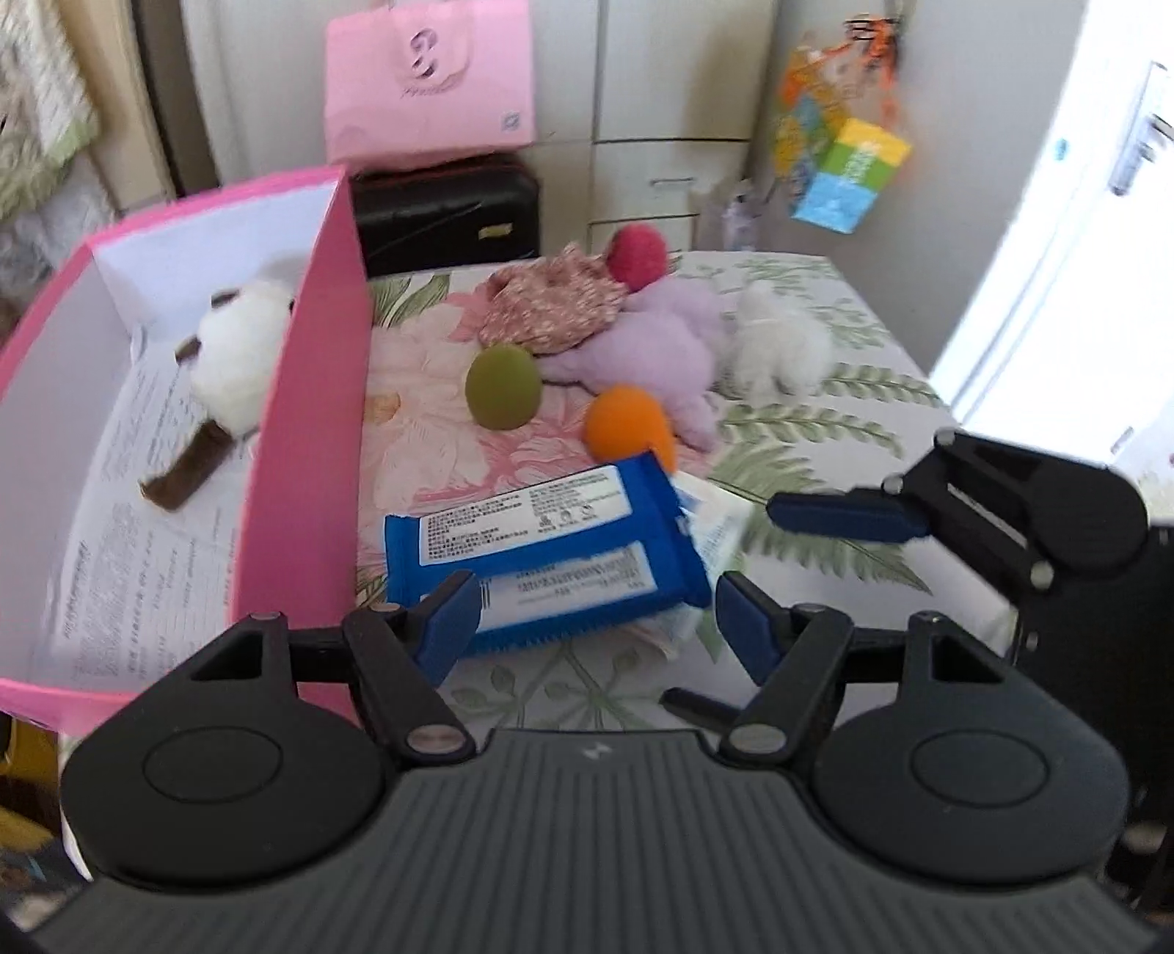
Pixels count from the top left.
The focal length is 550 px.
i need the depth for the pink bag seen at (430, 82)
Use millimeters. 645 mm
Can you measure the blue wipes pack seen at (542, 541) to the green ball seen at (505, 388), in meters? 0.090 m
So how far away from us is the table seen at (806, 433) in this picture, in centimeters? 30.5 cm
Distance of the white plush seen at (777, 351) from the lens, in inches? 11.6 in
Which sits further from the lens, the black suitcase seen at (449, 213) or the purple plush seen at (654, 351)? The black suitcase
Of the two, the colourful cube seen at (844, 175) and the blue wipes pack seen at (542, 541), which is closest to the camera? The blue wipes pack
